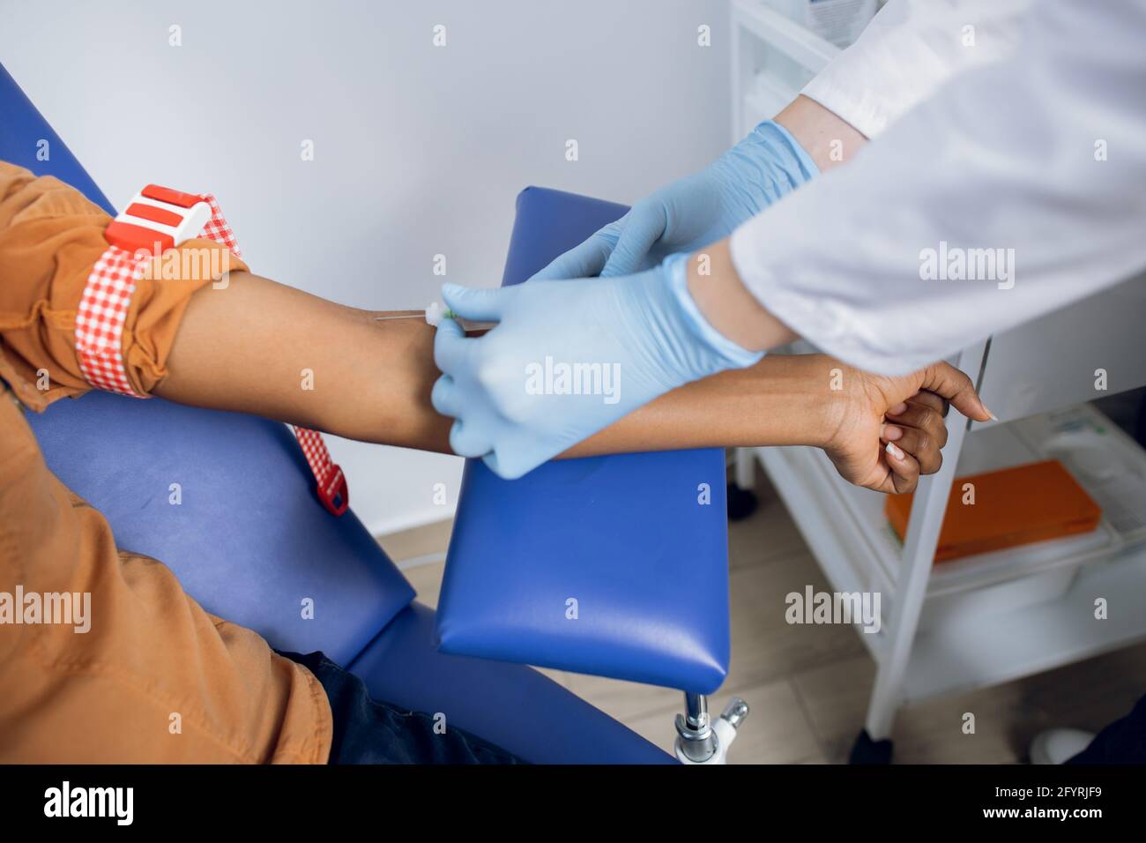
Query: 5.1 cm of clearance, enough for the blue nitrile glove at (568, 361)? Reply YES or NO.
Result: NO
Query: How much distance lies between the orange tray at (1005, 511) and the blue armrest cushion at (592, 536), point to point? Round it.
Result: roughly 43 cm
Query: Can the hand, opened 7.9 cm, get around the blue armrest cushion at (592, 536)? Reply YES or NO.
Result: NO
Query: How far is the blue nitrile glove at (568, 361) from where the picture was taken? Round it.
Result: roughly 58 cm
